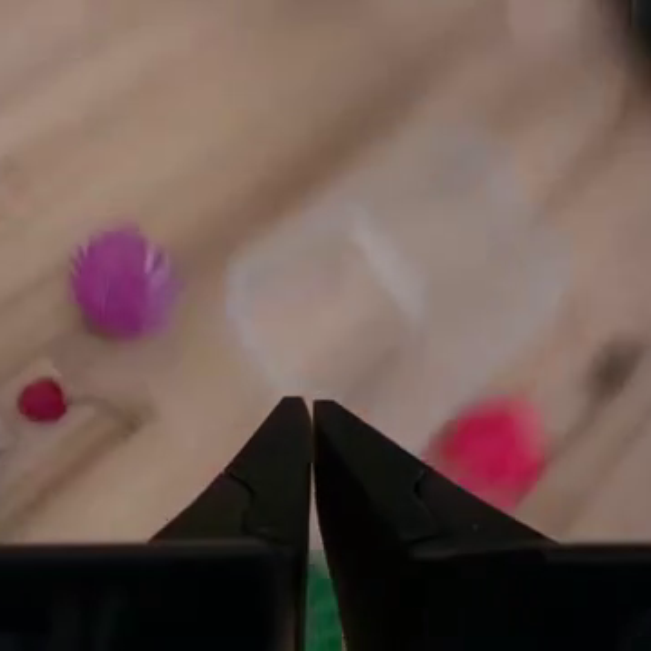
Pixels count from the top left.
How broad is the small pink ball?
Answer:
5.3 cm
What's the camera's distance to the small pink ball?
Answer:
28.8 cm
